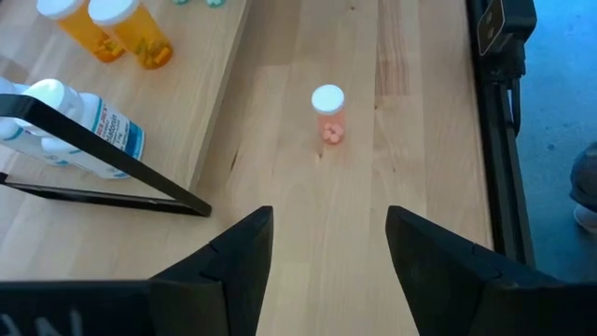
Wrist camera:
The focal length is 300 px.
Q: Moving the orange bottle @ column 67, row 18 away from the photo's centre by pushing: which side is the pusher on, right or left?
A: right
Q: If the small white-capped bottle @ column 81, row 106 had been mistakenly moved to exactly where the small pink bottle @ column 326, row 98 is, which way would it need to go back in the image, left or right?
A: left
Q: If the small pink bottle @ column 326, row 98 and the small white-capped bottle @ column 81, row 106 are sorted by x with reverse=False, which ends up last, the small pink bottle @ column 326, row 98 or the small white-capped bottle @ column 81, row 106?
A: the small pink bottle
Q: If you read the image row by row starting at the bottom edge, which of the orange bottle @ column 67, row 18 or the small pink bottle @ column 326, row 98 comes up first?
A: the small pink bottle
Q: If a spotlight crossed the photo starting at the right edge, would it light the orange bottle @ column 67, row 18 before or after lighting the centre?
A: after
